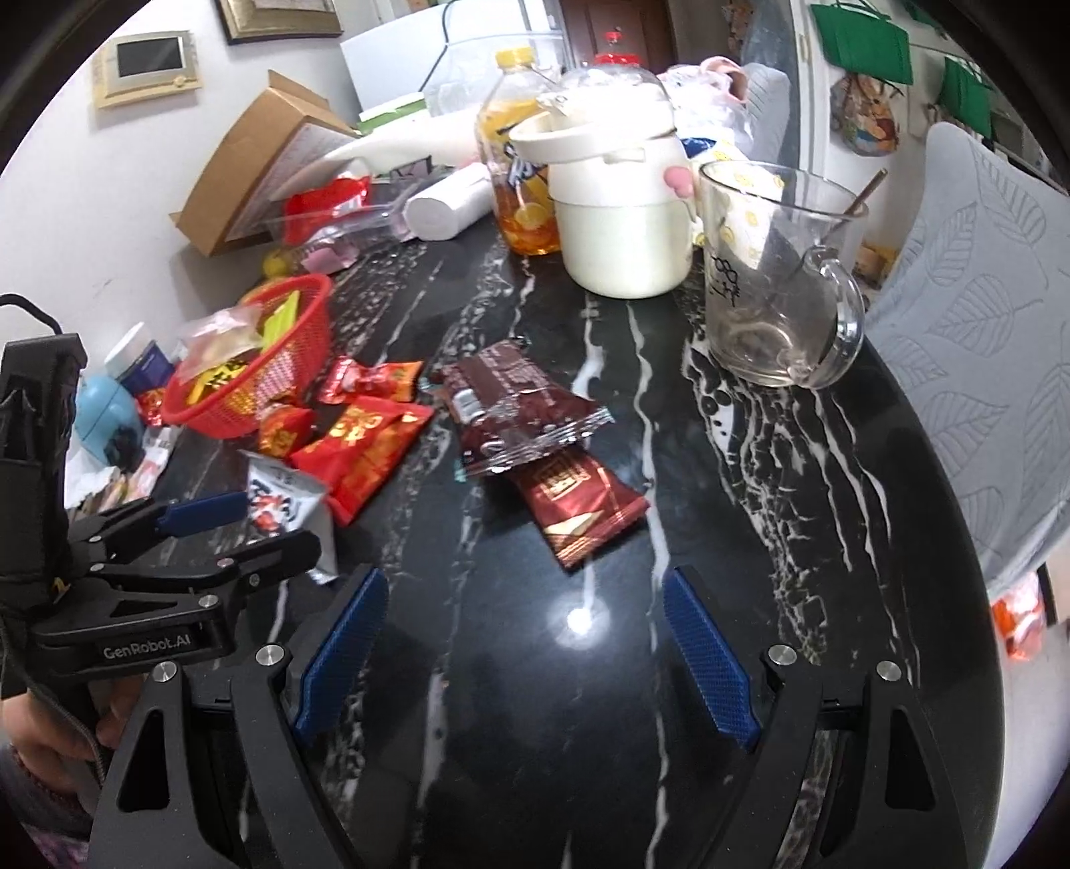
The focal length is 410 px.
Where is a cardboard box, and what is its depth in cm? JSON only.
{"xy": [261, 174], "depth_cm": 34.0}
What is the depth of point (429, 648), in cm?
15.2
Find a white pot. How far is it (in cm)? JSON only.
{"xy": [616, 214], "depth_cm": 21.1}
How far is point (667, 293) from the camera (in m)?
0.27
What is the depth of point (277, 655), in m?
0.07
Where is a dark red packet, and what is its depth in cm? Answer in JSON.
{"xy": [578, 499], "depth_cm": 16.8}
